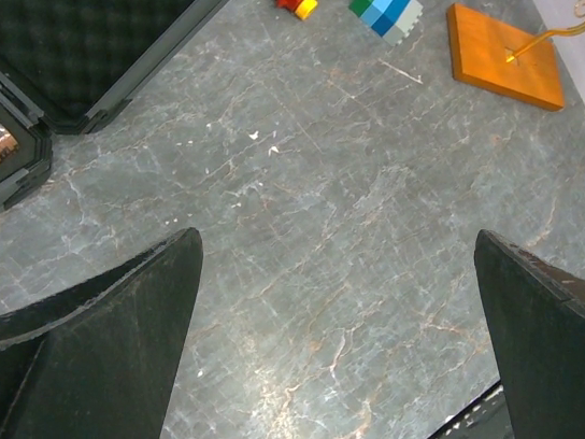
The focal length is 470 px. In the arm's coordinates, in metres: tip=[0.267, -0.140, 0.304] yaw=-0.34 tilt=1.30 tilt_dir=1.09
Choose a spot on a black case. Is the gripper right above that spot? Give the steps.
Black case: at (98, 9)
Spot straight below the gripper: (187, 319)
Offset right in the picture ≈ -0.105 m
Offset up in the picture ≈ 0.209 m
Picture right, in the arm's axes = (cos(yaw), sin(yaw)) = (cos(-0.34), sin(-0.34)) = (0.943, -0.333)
Picture up, in the arm's axes = (-sin(yaw), cos(yaw)) = (0.333, 0.943)
Move = offset right × picture right + offset up × picture up = -0.105 × (0.943, -0.333) + 0.209 × (0.333, 0.943) = (-0.029, 0.232) m
New position = tip + move = (0.267, -0.140) + (-0.029, 0.232) = (0.238, 0.092) m
Distance to move = √((-0.029)² + 0.232²) = 0.234 m
Lined up (within 0.02 m)? 0.234 ≥ 0.02, so no
